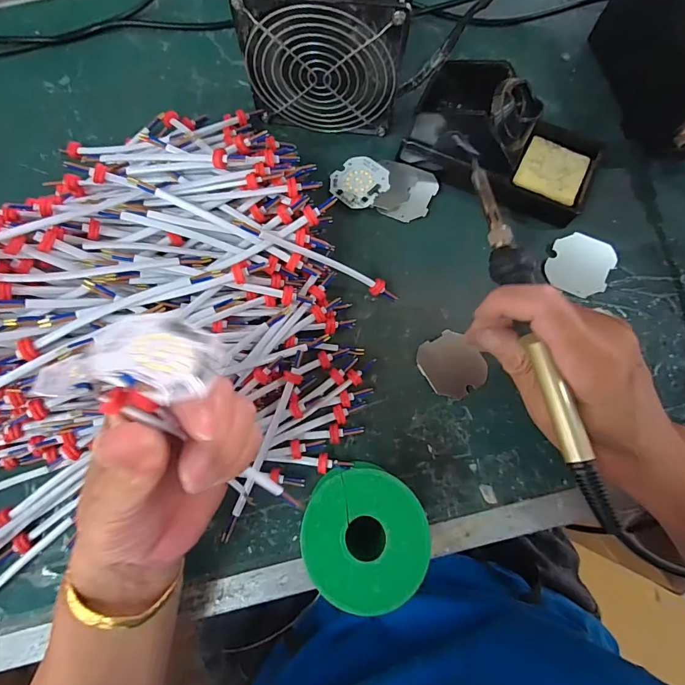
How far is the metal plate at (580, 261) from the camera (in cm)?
31.8
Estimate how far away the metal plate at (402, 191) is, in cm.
33.9
